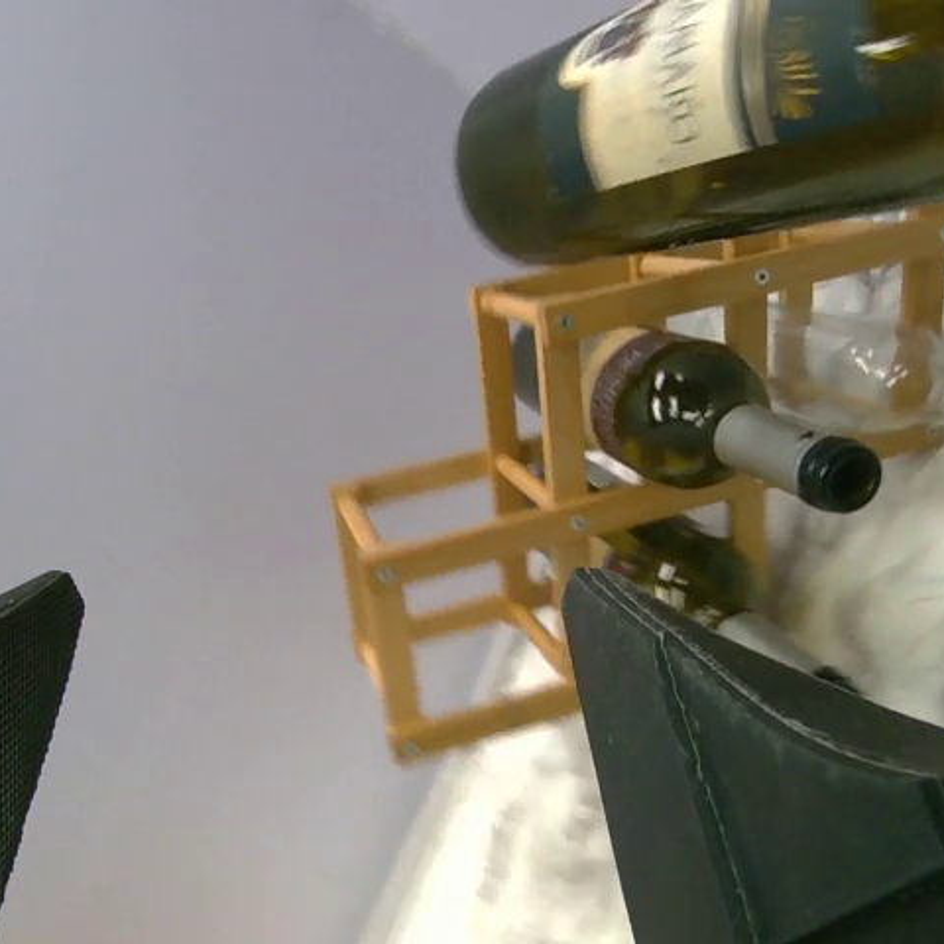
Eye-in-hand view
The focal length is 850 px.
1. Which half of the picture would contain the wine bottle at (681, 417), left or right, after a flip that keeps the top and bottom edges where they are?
Left
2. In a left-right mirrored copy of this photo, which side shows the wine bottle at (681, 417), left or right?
Left
